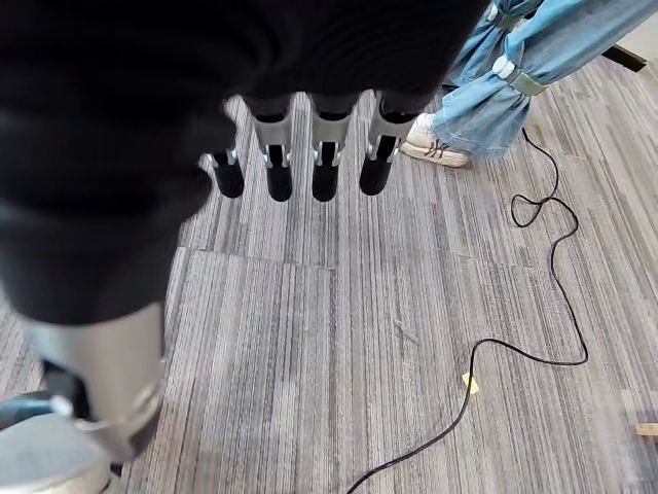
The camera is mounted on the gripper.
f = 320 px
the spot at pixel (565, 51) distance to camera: 0.670 m.
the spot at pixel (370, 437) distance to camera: 0.550 m.
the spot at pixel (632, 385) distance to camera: 0.748 m.
